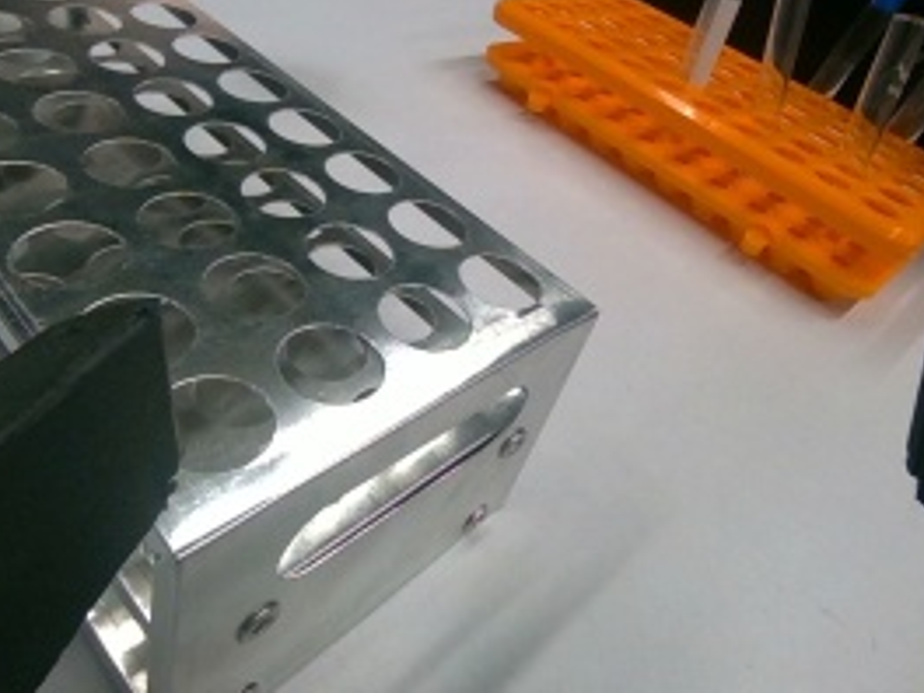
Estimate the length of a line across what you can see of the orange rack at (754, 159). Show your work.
Physical size ≈ 22.0 cm
Edge pixels: (515, 33), (919, 250)
Apparent size = √((919 − 515)² + (250 − 33)²) = 459 px
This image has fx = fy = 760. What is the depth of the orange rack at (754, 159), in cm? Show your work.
Depth = focal length × physical size ÷ apparent size = 760 × 22.0 ÷ 459 = 36.4 cm
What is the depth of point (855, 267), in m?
0.327
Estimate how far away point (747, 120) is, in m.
0.362
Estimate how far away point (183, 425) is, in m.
0.114
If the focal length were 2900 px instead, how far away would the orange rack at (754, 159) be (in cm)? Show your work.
Depth = focal length × physical size ÷ apparent size = 2900 × 22.0 ÷ 459 = 139.0 cm
